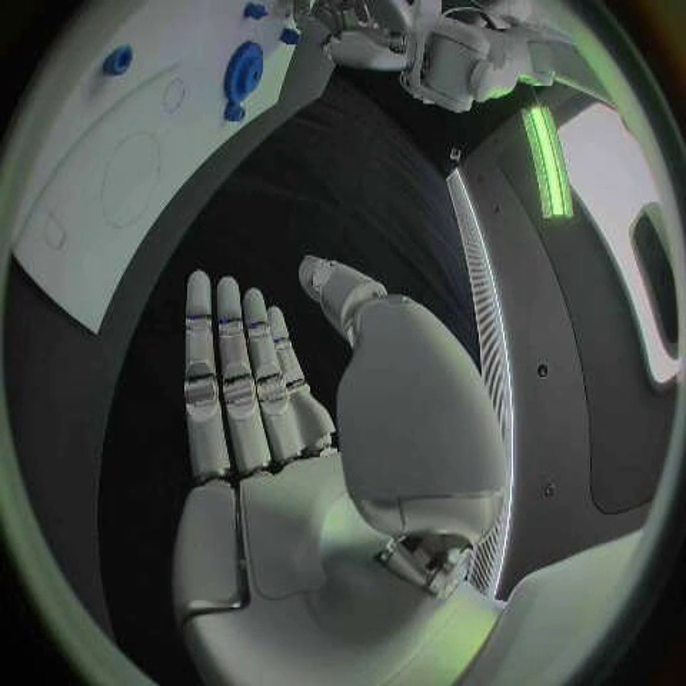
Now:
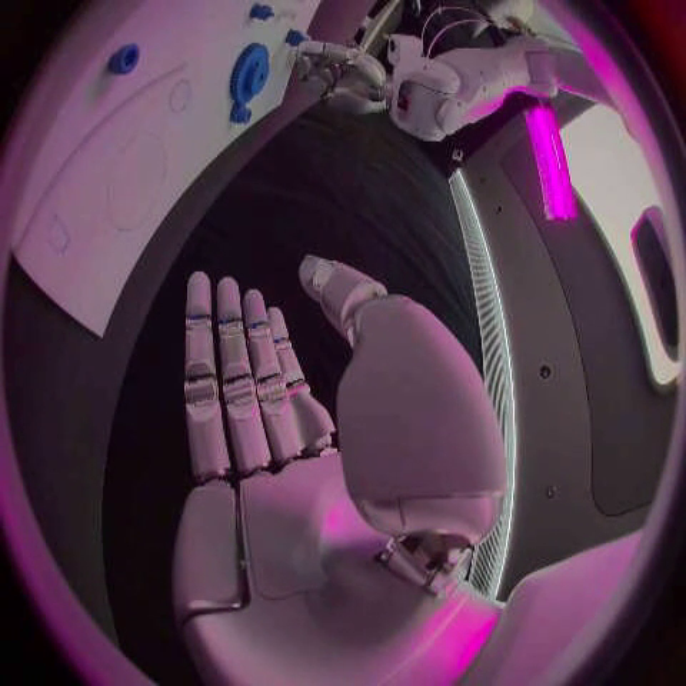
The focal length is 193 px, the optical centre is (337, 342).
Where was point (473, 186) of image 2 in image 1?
[471, 186]
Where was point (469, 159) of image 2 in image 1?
[467, 158]
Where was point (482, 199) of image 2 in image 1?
[480, 199]
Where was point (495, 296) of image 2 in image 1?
[493, 297]
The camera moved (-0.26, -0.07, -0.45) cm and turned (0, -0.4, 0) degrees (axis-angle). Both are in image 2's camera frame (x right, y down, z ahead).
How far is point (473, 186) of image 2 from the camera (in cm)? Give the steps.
Match in image 1: (471, 186)
Lens distortion: too large to triangulate
Estimated depth ≈ 176.7 cm
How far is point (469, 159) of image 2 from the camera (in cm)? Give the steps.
Match in image 1: (467, 158)
Lens distortion: too large to triangulate
Estimated depth ≈ 181.0 cm
